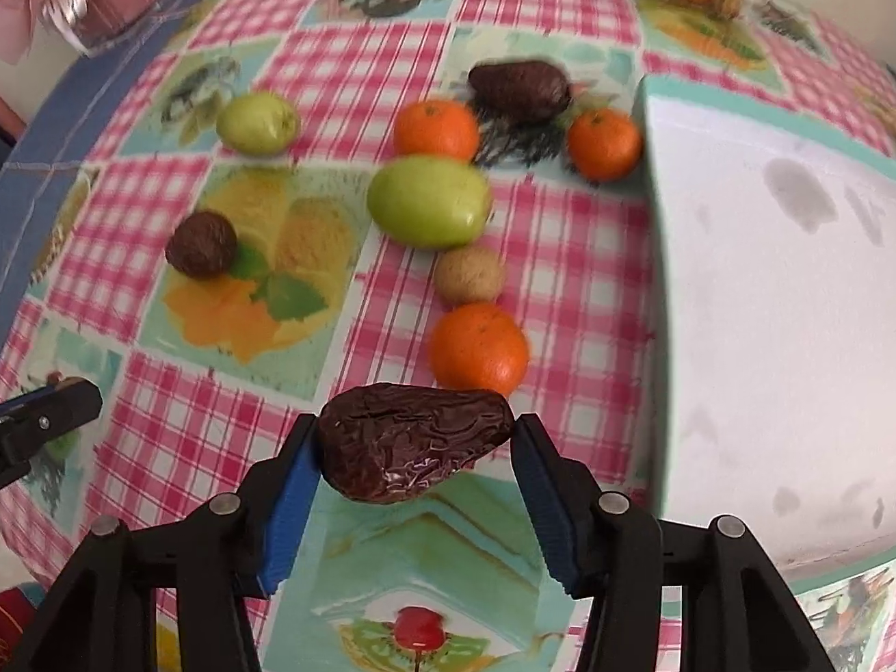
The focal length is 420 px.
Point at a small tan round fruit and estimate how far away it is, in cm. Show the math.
Position in the image: (467, 273)
Edges: (433, 279), (505, 271)
Size in pixels = √((505 − 433)² + (279 − 271)²) = 72 px
Actual size ≈ 2.7 cm
Distance = focal length × actual size ÷ size in pixels = 420 × 2.7 ÷ 72 = 15.8 cm
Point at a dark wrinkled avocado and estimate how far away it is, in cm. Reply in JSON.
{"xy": [531, 90], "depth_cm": 17.0}
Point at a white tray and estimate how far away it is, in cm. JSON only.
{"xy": [767, 328], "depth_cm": 13.9}
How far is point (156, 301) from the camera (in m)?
0.197
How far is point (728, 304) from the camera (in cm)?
14.6
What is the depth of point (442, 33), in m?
0.223
